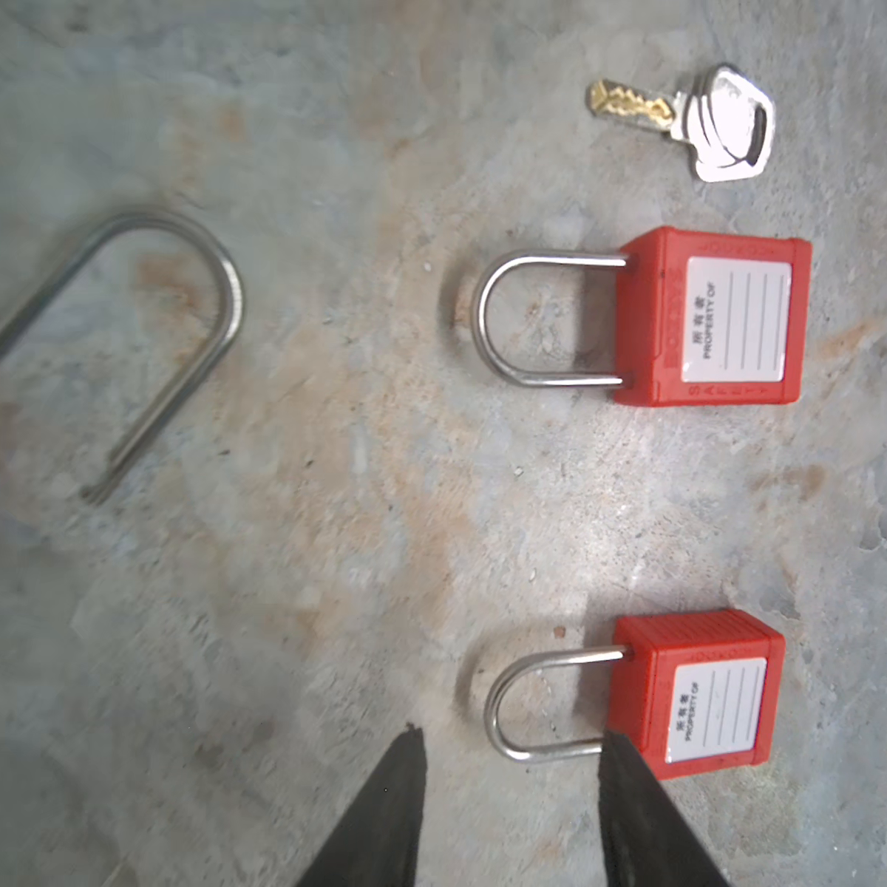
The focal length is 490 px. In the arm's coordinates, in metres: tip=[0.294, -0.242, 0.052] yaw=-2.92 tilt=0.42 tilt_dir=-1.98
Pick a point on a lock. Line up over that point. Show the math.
Lock: at (712, 293)
Going straight down, the gripper lands at: (465, 645)
Offset right in the picture ≈ 0.057 m
Offset up in the picture ≈ 0.086 m
Picture right, in the arm's axes = (cos(yaw), sin(yaw)) = (cos(-2.92), sin(-2.92)) = (-0.976, -0.220)
Picture up, in the arm's axes = (-sin(yaw), cos(yaw)) = (0.220, -0.976)
Move = offset right × picture right + offset up × picture up = 0.057 × (-0.976, -0.220) + 0.086 × (0.220, -0.976) = (-0.037, -0.096) m
New position = tip + move = (0.294, -0.242) + (-0.037, -0.096) = (0.257, -0.338) m
Distance to move = √((-0.037)² + (-0.096)²) = 0.103 m
Lined up before the move (within 0.02 m)? 0.103 ≥ 0.02, so no
